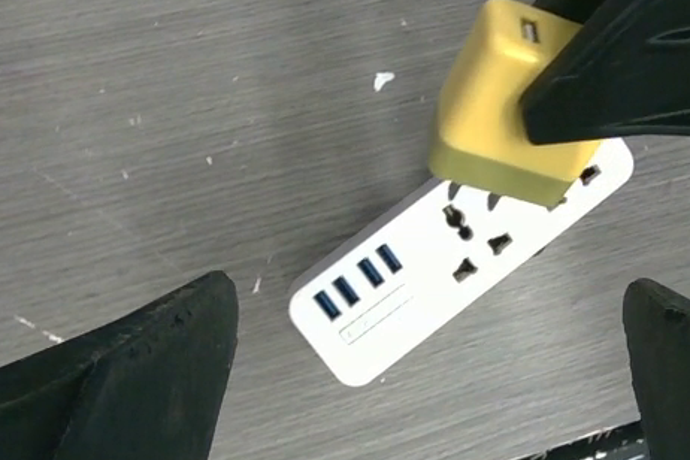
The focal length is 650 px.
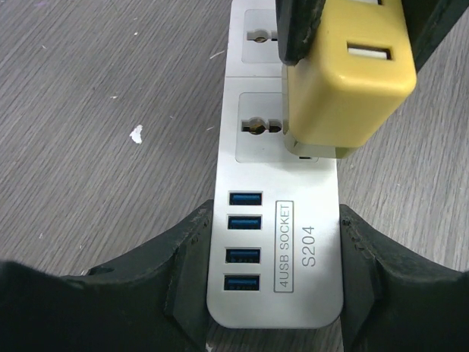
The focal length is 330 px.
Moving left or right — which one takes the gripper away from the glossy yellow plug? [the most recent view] left
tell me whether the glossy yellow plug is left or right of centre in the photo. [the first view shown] right
